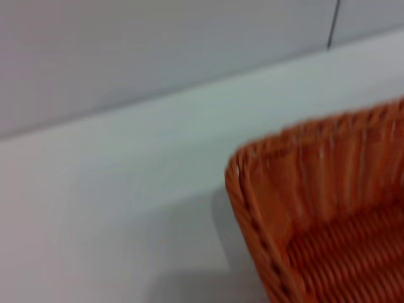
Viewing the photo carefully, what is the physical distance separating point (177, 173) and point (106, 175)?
0.076m

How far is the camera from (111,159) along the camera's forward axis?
1.389ft

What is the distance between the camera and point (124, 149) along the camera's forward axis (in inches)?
17.01

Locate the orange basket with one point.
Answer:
(315, 209)

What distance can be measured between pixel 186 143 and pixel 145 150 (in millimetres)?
47

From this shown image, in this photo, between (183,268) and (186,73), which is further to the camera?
(186,73)

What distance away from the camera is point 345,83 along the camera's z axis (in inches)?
18.26

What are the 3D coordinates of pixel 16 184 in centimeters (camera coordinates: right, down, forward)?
(-19.2, 3.3, 41.1)

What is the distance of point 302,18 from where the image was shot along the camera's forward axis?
451 mm

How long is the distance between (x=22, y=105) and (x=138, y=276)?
0.228m

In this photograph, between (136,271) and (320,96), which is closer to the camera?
(136,271)

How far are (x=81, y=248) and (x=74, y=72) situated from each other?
0.603ft

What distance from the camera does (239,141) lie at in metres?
0.420

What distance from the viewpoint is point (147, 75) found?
0.442 meters

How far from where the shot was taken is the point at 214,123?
1.454 ft

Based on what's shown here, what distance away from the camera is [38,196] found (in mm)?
397

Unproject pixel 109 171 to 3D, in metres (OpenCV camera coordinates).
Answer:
(-0.094, 0.020, 0.413)
